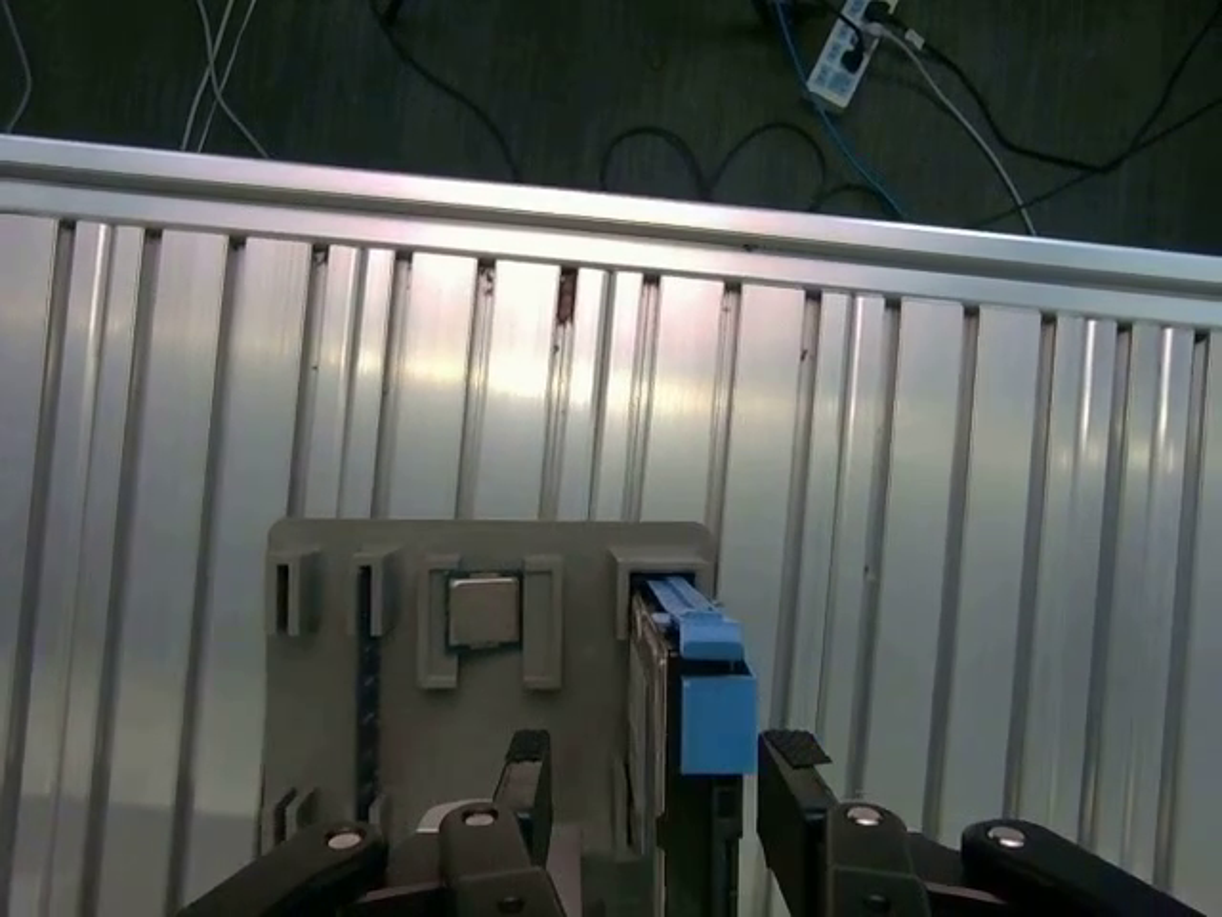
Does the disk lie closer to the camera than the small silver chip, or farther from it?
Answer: closer
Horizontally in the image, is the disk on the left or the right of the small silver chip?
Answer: right
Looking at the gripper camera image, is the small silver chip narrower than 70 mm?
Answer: Yes
